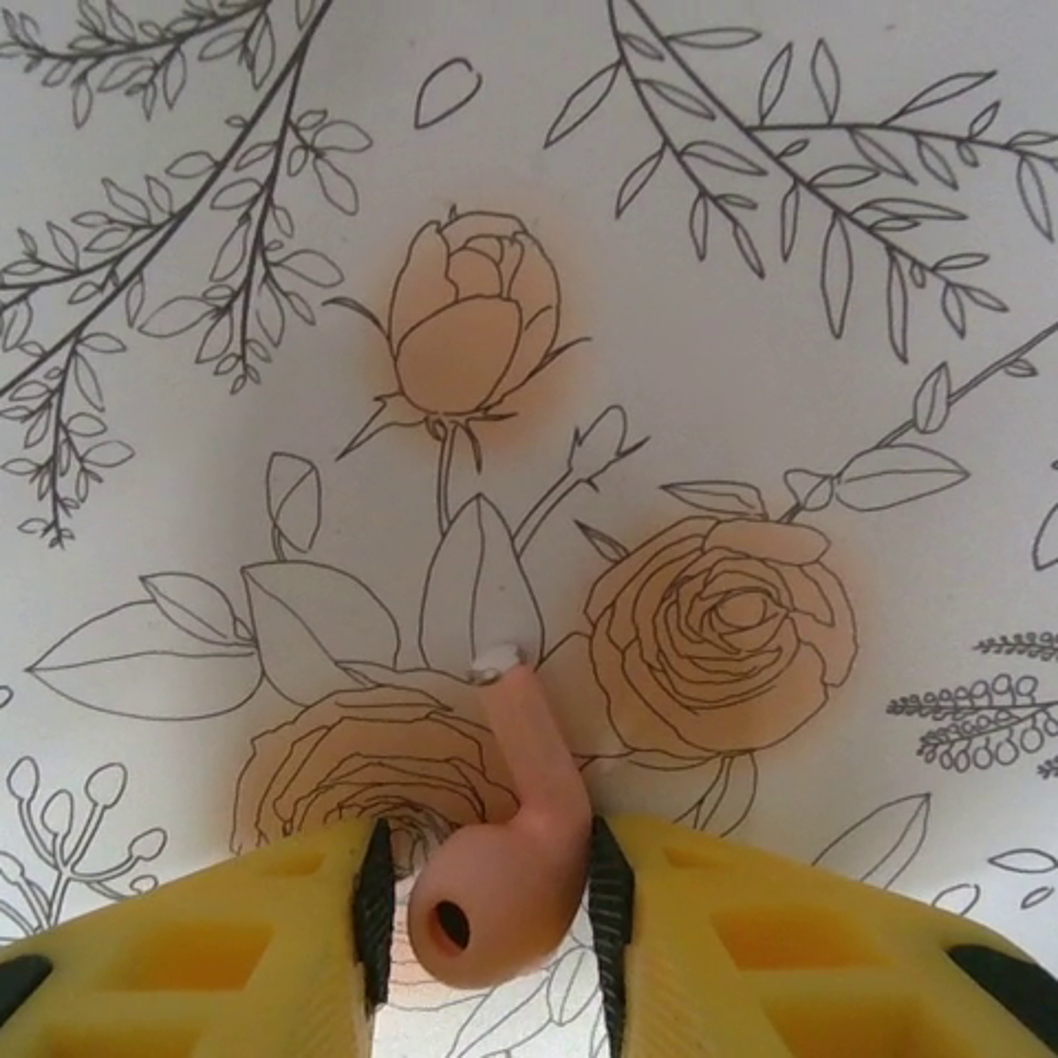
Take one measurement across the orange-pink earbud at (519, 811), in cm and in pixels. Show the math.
True size ≈ 2.9 cm
Endpoints: (471, 986), (548, 708)
Size in the image = √((548 − 471)² + (986 − 708)²) = 288 px
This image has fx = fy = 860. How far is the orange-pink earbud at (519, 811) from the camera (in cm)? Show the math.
Depth = focal length × true size ÷ size in the image = 860 × 2.9 ÷ 288 = 8.7 cm
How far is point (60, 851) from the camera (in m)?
0.099
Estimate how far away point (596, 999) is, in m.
0.098
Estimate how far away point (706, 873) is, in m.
0.075
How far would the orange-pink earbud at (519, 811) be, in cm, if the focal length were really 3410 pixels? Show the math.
Depth = focal length × true size ÷ size in the image = 3410 × 2.9 ÷ 288 = 34.3 cm
